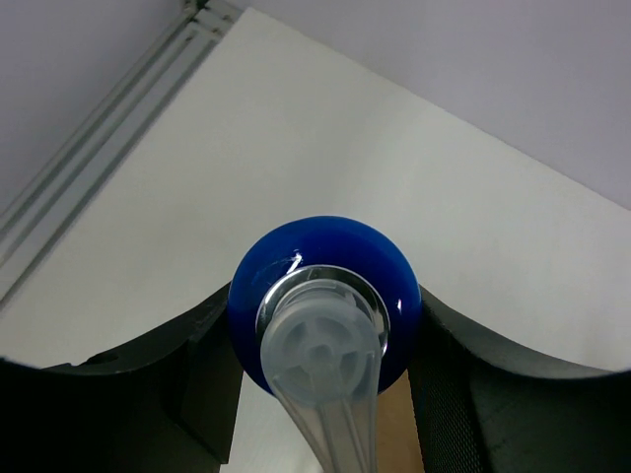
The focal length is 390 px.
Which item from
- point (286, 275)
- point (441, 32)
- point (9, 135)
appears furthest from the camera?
point (441, 32)

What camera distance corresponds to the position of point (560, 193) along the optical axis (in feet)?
1.86

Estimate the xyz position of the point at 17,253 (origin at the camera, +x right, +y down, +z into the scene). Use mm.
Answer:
(-337, 18, 422)

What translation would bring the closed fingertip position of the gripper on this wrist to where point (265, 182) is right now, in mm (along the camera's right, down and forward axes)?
(-70, -88, 337)

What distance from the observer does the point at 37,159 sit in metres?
0.46

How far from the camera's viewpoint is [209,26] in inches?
22.35

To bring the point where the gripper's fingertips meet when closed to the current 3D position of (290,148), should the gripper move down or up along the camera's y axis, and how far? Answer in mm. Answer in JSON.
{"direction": "up", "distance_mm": 136}

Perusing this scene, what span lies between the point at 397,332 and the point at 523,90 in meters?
0.50

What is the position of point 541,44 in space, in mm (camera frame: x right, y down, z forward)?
(250, -218, 431)

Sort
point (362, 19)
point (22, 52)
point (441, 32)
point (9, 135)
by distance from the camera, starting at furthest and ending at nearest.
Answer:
point (362, 19) → point (441, 32) → point (9, 135) → point (22, 52)

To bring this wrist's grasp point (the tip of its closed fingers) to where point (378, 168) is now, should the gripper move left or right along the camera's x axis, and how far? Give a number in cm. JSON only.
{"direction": "right", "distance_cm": 7.7}

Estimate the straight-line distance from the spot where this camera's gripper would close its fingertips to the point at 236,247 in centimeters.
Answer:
32.1

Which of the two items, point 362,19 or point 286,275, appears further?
point 362,19

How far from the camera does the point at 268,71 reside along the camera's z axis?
1.764 feet

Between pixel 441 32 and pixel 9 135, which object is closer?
pixel 9 135

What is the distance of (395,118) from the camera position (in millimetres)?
552

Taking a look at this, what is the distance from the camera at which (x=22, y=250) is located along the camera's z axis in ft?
1.39

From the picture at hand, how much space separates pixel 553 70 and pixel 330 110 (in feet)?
0.91

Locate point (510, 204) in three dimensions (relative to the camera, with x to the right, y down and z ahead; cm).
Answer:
(26.9, -4.7, 54.3)

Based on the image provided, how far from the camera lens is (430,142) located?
21.69 inches

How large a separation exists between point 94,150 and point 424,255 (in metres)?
0.44

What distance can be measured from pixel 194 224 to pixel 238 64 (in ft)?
0.79

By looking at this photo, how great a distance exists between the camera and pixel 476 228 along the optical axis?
52.2 cm

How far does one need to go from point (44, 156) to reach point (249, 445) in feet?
1.83

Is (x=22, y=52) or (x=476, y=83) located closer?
(x=22, y=52)

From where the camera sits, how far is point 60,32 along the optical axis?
41.0 cm

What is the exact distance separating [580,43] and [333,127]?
0.964 ft
